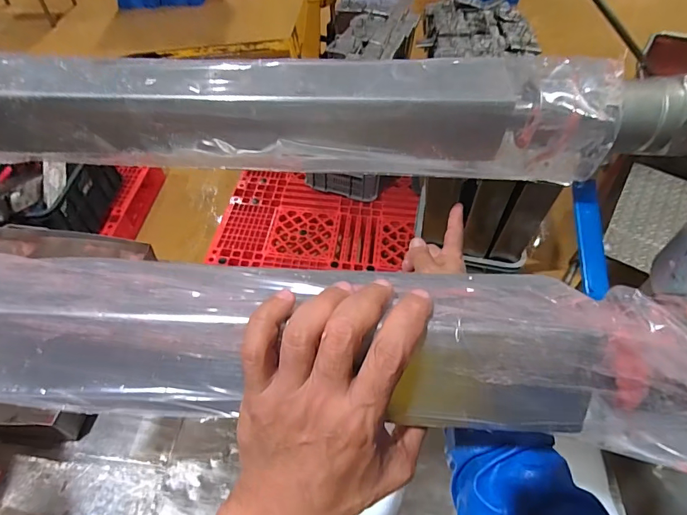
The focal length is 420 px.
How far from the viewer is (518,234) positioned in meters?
1.28

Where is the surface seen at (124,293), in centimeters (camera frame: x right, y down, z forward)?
(-14.7, 2.4, 27.5)

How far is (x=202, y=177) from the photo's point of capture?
6.754 ft

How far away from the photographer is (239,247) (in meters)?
1.68

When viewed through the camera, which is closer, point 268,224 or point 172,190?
point 268,224

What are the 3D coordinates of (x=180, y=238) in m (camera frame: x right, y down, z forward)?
(-0.763, -0.090, 1.936)

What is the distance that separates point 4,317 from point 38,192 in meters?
1.61

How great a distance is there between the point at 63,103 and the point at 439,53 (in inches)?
51.12

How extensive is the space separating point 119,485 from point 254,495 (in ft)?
1.93

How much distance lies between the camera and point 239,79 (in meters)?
0.43

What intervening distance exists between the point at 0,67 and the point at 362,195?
1.44m

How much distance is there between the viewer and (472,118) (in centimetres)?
42.9

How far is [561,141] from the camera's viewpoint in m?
0.43

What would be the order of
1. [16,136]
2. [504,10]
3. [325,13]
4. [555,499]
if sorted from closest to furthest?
[555,499] → [16,136] → [504,10] → [325,13]

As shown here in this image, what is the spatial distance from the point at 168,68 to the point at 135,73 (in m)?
0.03

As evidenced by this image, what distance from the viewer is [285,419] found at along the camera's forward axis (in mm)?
241

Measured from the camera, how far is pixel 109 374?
27.0cm

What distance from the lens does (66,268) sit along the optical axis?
0.981ft

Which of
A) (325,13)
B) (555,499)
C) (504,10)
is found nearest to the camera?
(555,499)

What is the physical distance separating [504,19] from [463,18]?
0.15 m

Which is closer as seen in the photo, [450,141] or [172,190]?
[450,141]

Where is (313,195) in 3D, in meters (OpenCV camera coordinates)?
(-0.139, -0.278, 1.871)

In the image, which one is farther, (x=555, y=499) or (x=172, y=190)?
(x=172, y=190)
